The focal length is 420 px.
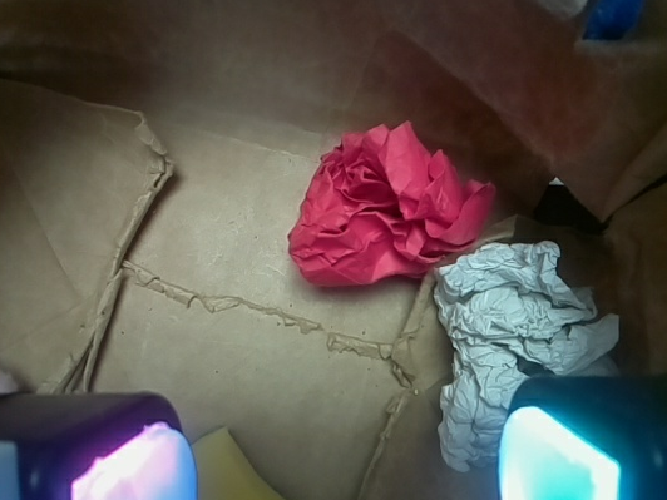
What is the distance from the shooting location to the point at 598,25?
0.240ft

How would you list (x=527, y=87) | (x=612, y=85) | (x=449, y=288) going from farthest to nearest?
(x=449, y=288) > (x=527, y=87) > (x=612, y=85)

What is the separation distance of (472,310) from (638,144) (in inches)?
2.57

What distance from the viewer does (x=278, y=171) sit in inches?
6.32

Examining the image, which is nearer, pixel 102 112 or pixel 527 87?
pixel 527 87

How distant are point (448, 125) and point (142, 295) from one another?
0.128 metres

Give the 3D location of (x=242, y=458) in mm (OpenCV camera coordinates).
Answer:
(-30, 68, 130)

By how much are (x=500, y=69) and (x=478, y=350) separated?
0.264 feet

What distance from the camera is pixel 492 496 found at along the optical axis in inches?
5.55

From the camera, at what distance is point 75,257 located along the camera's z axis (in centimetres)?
14.3

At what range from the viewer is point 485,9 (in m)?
0.091

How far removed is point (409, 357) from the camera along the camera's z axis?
147 mm

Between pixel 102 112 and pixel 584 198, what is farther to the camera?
pixel 102 112

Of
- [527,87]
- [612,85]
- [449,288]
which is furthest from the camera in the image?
[449,288]

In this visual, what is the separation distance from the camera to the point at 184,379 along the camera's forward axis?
0.142 m

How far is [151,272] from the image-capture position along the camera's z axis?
5.78 inches

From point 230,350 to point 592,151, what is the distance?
4.94 inches

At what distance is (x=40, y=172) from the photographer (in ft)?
0.481

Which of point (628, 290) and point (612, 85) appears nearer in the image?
point (612, 85)

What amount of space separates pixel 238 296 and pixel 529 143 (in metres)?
0.107

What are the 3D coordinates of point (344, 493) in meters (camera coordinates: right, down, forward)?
(0.004, 0.087, 0.142)

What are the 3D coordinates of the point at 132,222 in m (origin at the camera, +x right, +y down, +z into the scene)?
(-0.072, -0.010, 0.146)
